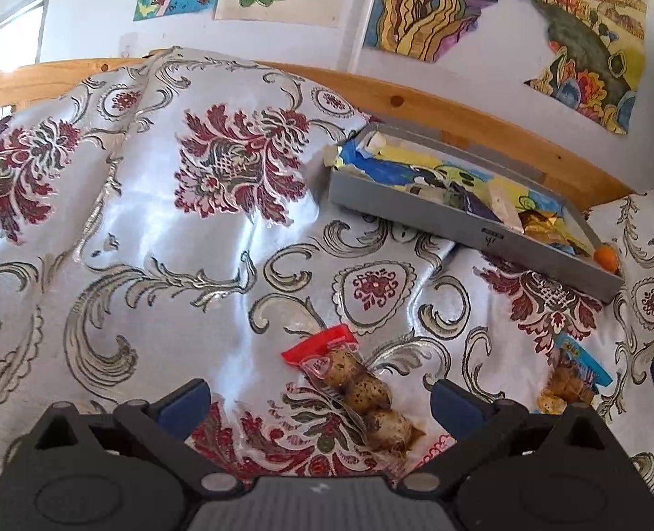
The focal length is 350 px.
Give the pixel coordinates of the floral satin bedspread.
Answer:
(132, 236)

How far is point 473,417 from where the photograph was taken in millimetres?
95

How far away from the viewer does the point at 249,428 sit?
0.183 meters

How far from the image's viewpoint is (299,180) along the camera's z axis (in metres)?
0.351

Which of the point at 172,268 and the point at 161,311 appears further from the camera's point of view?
the point at 172,268

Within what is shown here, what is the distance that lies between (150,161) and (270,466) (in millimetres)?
253

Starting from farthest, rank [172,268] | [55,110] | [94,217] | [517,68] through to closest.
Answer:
[517,68] > [55,110] > [172,268] > [94,217]

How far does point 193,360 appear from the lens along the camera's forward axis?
0.198 meters

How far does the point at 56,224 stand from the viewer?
0.732ft

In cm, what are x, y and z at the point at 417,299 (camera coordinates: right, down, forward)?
(7.3, 2.7, 27.3)

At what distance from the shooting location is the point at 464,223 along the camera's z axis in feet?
1.032

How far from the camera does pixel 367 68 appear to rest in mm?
549

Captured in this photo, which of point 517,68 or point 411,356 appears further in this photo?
point 517,68

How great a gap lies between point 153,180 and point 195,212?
4.7cm

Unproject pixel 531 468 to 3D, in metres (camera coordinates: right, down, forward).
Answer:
(0.043, 0.041, 0.053)

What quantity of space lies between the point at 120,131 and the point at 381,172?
0.320m

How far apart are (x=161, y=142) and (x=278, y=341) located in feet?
0.687

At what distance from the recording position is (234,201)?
0.972ft
